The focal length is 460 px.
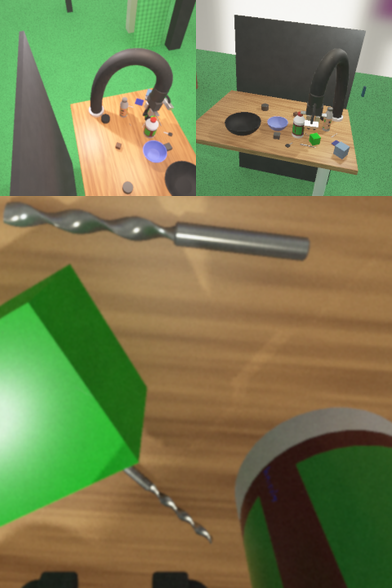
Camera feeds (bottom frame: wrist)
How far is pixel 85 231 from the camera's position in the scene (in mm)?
124

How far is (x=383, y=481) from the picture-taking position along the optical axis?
116 millimetres

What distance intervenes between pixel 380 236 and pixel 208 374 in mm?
61

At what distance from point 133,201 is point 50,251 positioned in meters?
0.026

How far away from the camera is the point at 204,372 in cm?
14.6

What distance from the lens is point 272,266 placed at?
0.439 feet

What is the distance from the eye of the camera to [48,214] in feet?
0.397

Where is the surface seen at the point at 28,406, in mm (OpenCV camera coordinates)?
(-37, 3, 101)

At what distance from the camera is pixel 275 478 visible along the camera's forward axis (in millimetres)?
136

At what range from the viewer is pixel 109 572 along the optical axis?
0.181 meters

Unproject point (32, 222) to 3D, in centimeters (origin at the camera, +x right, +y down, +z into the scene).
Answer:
(-4.3, -4.4, 12.2)

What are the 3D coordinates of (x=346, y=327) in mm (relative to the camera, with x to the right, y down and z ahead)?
(45, -19, 142)

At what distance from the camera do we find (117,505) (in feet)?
0.547

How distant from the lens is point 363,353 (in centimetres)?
14.6
